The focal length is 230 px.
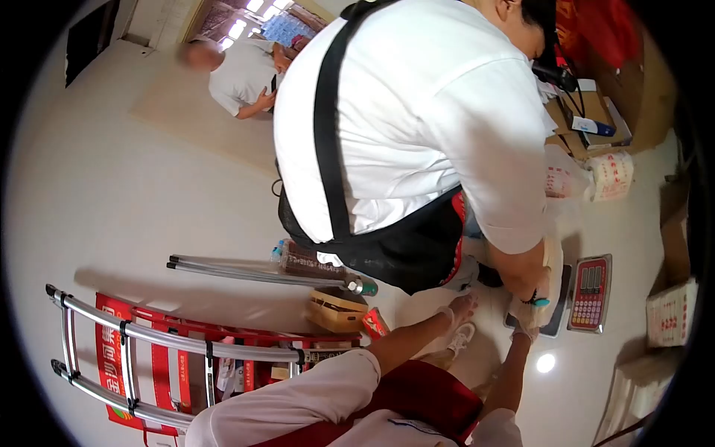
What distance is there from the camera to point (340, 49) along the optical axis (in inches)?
6.42

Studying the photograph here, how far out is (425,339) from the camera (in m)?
0.395

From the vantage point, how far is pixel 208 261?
126.9 cm

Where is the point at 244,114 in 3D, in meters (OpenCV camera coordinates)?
(-0.735, -0.740, 1.256)

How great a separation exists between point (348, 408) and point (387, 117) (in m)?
0.295

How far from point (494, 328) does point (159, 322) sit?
1.686m

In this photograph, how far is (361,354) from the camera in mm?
286

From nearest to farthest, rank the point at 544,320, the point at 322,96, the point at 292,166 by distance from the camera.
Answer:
the point at 322,96 → the point at 292,166 → the point at 544,320

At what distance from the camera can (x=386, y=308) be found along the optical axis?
144.0 cm

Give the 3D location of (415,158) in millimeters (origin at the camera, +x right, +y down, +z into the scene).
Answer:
(66, -75, 240)

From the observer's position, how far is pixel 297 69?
21.4cm

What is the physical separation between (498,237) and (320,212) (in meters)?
0.252

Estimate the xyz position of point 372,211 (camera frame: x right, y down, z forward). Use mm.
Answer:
(26, -24, 357)

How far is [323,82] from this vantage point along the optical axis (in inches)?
7.45

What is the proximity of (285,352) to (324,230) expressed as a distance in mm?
782

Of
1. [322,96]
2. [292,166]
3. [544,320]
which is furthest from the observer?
[544,320]

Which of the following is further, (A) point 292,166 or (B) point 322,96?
(A) point 292,166

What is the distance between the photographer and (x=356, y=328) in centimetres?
146.3

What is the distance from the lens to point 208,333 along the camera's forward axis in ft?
3.277

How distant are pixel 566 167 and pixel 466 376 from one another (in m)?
0.994

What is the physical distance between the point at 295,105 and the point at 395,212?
0.227 meters
